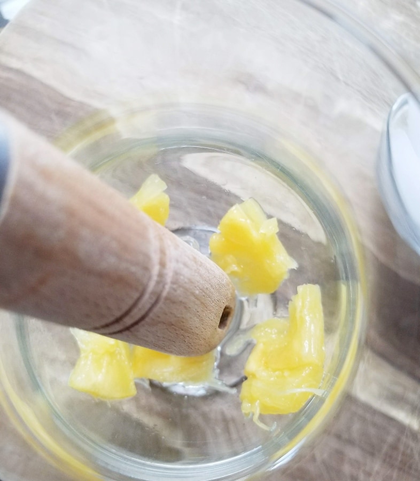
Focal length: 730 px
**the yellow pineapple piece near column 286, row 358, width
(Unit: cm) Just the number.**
1.7

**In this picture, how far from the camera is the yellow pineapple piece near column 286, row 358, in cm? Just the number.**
15.2

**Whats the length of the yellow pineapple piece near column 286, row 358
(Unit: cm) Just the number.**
2.9

